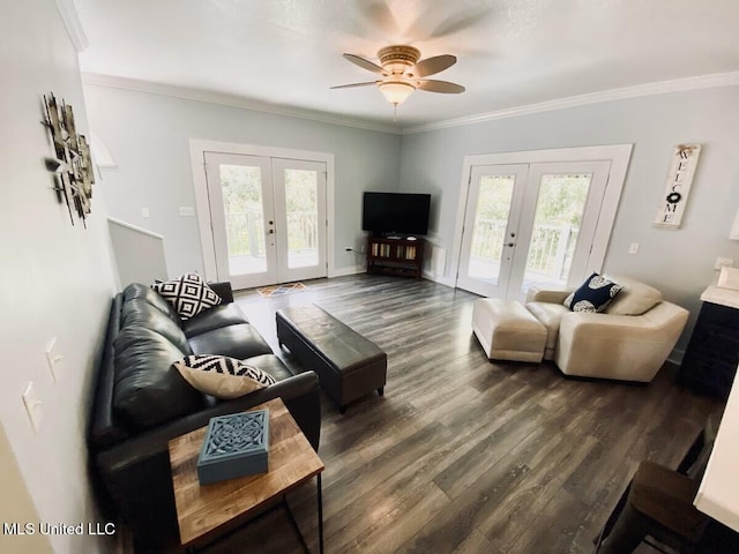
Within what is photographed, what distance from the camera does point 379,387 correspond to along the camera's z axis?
2305 millimetres

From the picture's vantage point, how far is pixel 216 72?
9.71 feet

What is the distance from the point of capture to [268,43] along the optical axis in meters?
2.31

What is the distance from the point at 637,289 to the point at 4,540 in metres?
3.76

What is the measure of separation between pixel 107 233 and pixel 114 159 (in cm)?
124

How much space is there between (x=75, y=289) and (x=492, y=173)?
14.6ft

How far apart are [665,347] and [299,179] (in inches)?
183

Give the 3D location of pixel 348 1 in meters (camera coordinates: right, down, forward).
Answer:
(-0.12, -1.61, 1.77)

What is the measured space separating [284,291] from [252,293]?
463mm

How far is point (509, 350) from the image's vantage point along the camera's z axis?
281 cm

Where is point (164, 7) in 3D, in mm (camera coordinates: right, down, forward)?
(-1284, -1689, 1895)

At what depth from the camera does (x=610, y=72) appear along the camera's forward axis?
2.61m

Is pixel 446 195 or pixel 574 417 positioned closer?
pixel 574 417

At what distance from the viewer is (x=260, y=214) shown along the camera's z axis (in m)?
4.46

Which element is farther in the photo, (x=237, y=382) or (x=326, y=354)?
(x=326, y=354)

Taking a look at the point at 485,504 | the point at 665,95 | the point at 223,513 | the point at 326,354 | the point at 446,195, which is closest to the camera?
the point at 223,513

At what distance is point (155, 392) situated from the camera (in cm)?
118

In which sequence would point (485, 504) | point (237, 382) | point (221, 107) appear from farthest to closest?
point (221, 107)
point (485, 504)
point (237, 382)

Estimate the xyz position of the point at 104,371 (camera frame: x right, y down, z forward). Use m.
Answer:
(-1.30, 0.46, 1.48)

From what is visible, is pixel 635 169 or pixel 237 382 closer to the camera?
pixel 237 382

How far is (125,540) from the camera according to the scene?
1384mm

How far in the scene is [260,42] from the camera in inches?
90.4

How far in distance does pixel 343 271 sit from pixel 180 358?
4.03 m
